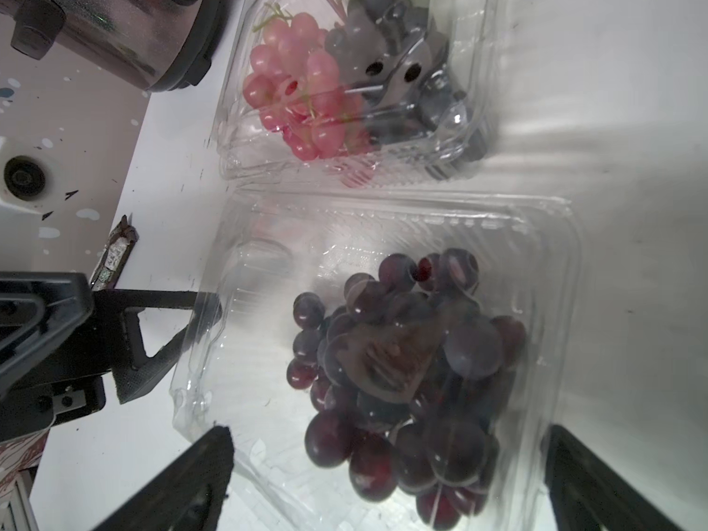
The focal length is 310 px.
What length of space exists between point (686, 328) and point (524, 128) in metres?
0.107

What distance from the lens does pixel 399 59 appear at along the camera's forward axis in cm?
15.9

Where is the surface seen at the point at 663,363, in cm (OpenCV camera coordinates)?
(11.7, 3.5, 10.7)

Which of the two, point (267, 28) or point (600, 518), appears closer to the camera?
point (600, 518)

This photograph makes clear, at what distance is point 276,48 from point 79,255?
0.552m

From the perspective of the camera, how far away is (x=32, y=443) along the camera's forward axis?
0.553 m

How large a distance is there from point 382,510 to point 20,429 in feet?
0.572

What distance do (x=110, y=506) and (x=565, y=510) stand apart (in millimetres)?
439

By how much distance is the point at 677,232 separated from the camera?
110mm

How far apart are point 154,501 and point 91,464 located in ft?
1.465

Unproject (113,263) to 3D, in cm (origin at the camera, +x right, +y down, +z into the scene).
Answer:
(-30.9, -0.2, 44.6)

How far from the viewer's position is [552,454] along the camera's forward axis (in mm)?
84

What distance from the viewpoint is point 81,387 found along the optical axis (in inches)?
8.04

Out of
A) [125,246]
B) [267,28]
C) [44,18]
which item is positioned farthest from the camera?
[125,246]

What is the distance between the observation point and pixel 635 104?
12.5 centimetres

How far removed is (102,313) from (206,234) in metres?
0.135

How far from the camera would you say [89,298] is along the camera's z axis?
0.537ft

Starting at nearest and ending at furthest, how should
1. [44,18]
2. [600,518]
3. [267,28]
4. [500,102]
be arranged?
[600,518] < [500,102] < [267,28] < [44,18]

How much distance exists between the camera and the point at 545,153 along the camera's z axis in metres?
0.145

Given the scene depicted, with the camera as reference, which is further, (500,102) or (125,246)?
(125,246)

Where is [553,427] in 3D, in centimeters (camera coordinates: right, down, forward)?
(5.9, 4.4, 8.6)

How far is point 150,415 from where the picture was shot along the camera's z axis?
0.336 m

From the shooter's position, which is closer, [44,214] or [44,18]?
[44,18]
